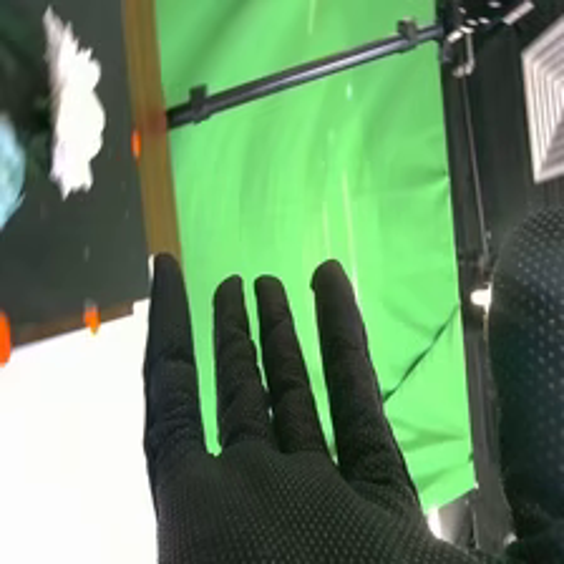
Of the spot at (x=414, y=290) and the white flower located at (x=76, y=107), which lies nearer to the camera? The white flower located at (x=76, y=107).
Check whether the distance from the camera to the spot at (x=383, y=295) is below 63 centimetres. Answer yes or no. No.
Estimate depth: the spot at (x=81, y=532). 20.7 centimetres.
